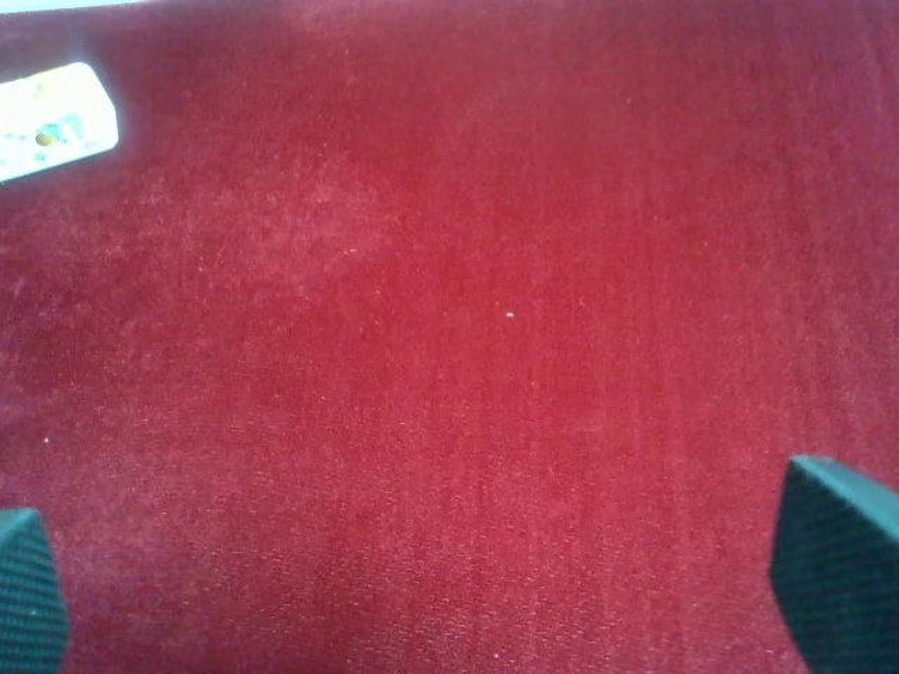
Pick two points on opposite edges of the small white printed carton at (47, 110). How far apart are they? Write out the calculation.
Actual size: about 5.7 cm
Edges: (37, 74), (63, 163)
Size in the image = sqrt((63 - 37)^2 + (163 - 74)^2) = 93 px
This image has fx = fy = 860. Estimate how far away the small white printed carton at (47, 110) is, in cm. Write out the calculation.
Distance from the camera = focal length * actual size / size in the image = 860 * 5.7 / 93 = 52.7 cm
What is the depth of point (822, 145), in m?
0.49
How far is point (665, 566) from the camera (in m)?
0.36
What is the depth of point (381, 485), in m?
0.40
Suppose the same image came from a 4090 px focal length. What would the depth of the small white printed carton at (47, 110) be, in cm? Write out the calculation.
Distance from the camera = focal length * actual size / size in the image = 4090 * 5.7 / 93 = 250.7 cm
